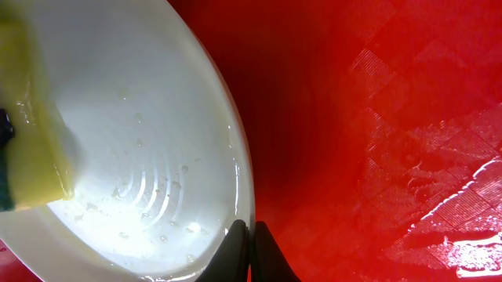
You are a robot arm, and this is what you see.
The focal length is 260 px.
<question>Estimate how far the plate at (141,134) sits to the left or right of the gripper tips. (in cm) Count right as positive. Answer "none" if you can't see it.</question>
<answer>-4.9</answer>
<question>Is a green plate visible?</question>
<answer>no</answer>
<question>What movement along the gripper's own three axes takes its tips to the sponge at (32,157) (cm)? Positive means right and up and forward. Answer "none" if you can't see it.</question>
<answer>(-11.5, +0.7, +4.5)</answer>
